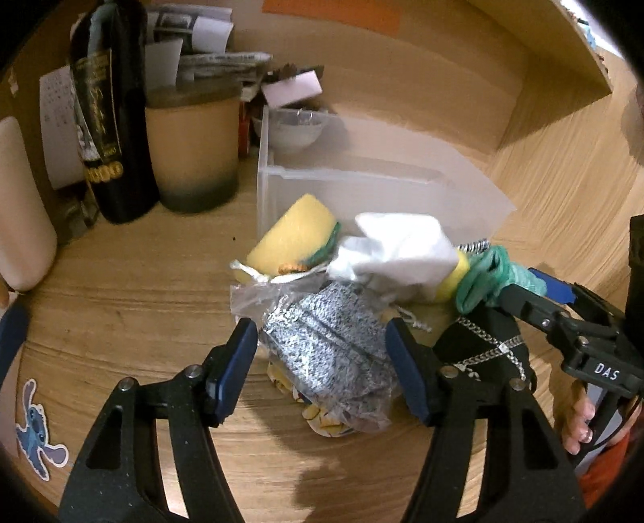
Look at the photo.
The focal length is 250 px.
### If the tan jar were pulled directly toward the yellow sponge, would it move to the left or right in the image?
right

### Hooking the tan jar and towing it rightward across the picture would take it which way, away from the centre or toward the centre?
toward the centre

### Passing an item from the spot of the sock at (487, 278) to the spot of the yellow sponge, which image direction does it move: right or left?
left

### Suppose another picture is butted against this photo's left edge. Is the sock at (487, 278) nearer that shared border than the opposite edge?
no

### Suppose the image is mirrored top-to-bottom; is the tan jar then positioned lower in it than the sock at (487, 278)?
yes

